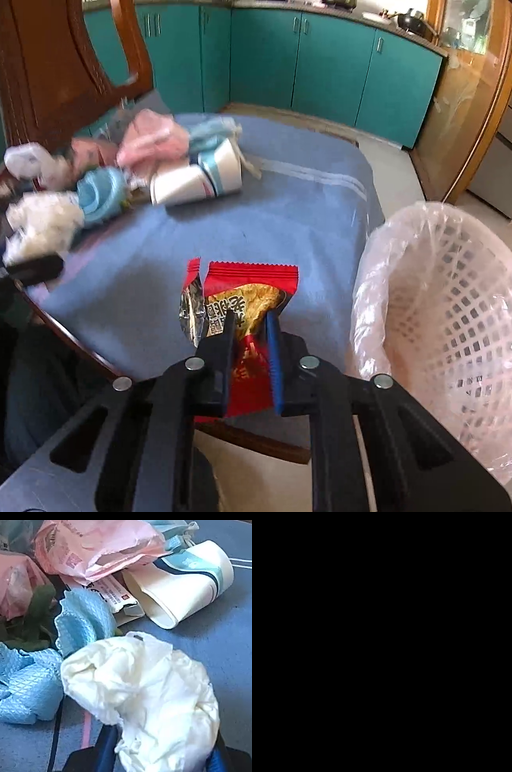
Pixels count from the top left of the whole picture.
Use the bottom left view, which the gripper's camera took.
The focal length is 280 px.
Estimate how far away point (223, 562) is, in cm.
23.3
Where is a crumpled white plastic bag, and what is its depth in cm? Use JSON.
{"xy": [146, 703], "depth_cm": 10.1}
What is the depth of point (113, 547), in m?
0.205
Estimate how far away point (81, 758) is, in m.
0.086
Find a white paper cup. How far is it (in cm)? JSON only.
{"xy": [183, 588], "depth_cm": 22.1}
